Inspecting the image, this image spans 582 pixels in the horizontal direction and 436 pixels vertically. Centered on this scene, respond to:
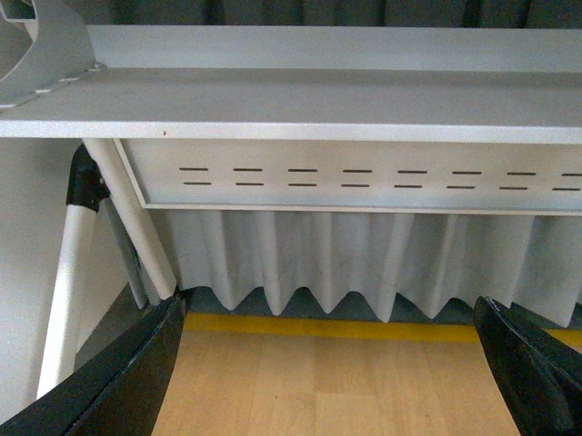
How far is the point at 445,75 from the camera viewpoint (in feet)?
1.869

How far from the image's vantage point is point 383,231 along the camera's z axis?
712 mm

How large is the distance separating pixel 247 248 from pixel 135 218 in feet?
0.820

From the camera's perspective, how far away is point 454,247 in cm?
74.9

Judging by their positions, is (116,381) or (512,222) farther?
(512,222)

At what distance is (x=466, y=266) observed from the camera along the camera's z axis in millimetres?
767

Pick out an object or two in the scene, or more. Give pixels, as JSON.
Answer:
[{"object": "table", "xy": [318, 101]}]

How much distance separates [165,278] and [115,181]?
217 millimetres

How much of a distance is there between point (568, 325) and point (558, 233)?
0.682 ft

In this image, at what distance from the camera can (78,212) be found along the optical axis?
0.529 m

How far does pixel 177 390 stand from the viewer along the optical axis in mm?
688

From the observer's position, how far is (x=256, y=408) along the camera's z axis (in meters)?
0.662

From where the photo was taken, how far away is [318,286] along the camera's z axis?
79.2 cm

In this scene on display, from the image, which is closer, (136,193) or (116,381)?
(116,381)

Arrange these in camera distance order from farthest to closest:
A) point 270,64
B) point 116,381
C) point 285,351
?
point 285,351 > point 270,64 > point 116,381

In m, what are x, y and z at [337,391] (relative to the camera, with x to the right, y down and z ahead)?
(0.090, 0.323, 0.691)

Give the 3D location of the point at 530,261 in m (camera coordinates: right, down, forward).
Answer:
(0.497, 0.079, 0.746)

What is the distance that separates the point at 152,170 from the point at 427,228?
532 mm
